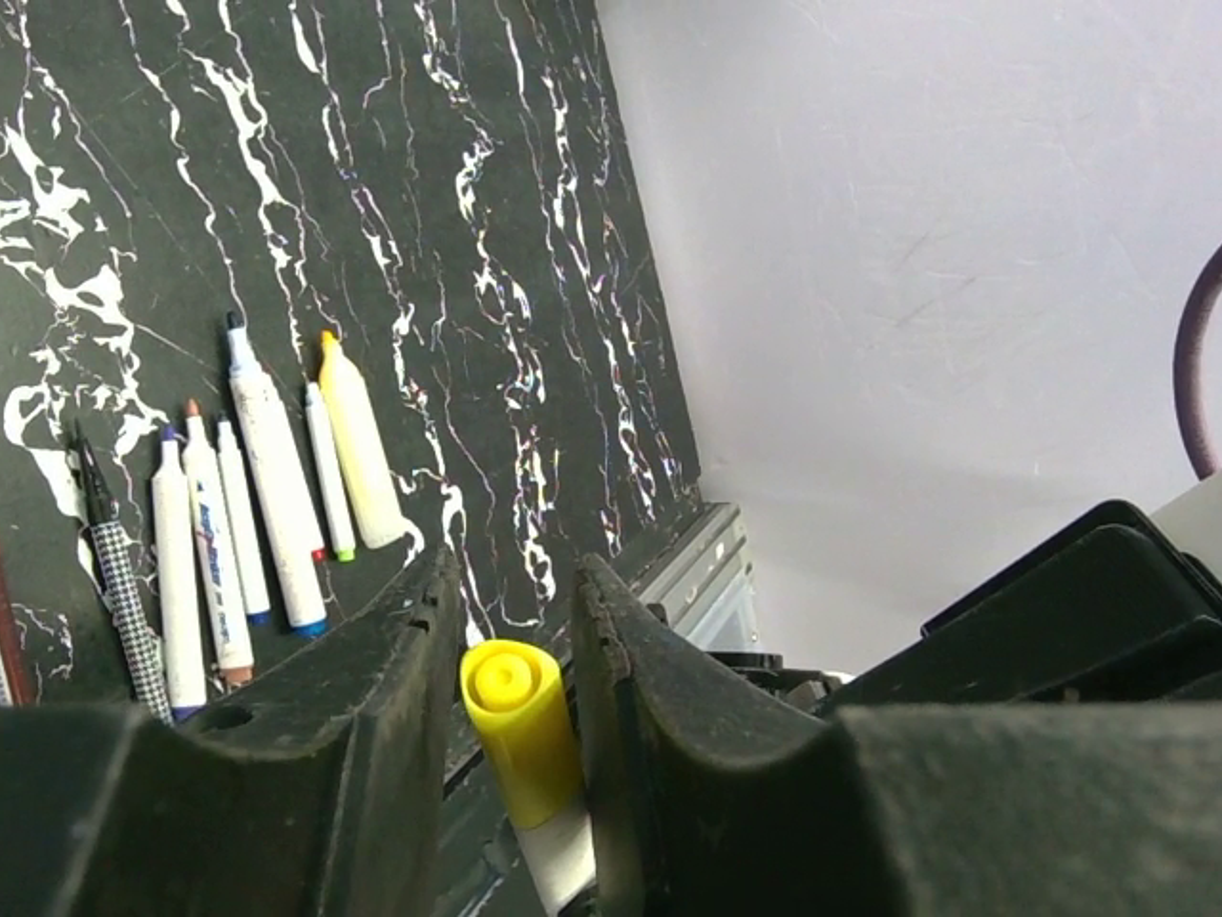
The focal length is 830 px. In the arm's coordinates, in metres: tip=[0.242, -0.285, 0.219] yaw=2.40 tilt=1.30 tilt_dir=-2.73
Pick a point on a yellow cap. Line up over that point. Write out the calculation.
Yellow cap: at (512, 688)
Going straight down, the gripper lands at: (4, 592)
Offset right in the picture ≈ -0.036 m, after correcting for the viewing angle (in raw pixels, the point is right of the landing spot)
Offset up in the picture ≈ -0.019 m
Picture right, in the arm's axes = (cos(yaw), sin(yaw)) = (cos(2.40), sin(2.40)) = (-0.737, 0.675)
Picture up, in the arm's axes = (-sin(yaw), cos(yaw)) = (-0.675, -0.737)
Move = offset right · picture right + offset up · picture up = -0.036 · (-0.737, 0.675) + (-0.019) · (-0.675, -0.737) = (0.039, -0.010) m
Goal = tip + move = (0.242, -0.285) + (0.039, -0.010) = (0.281, -0.295) m
Distance to move = √(0.039² + (-0.010)²) = 0.040 m
Lined up already (within 0.02 m)? 0.040 ≥ 0.02, so no
